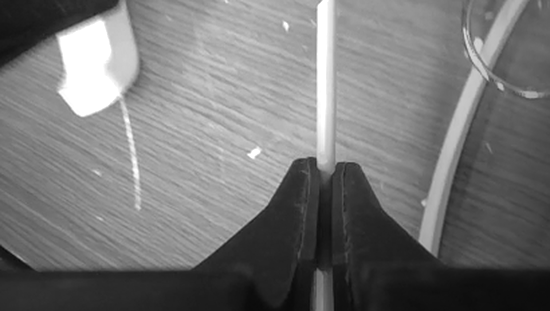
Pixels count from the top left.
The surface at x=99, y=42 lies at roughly 27.5 cm from the camera.
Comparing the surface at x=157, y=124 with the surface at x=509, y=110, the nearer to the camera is the surface at x=509, y=110.
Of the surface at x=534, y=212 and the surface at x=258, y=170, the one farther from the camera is the surface at x=258, y=170.
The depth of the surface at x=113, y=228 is 30.5 cm.
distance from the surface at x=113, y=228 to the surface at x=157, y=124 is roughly 6.0 cm
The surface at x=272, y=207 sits 10.9 cm from the camera.
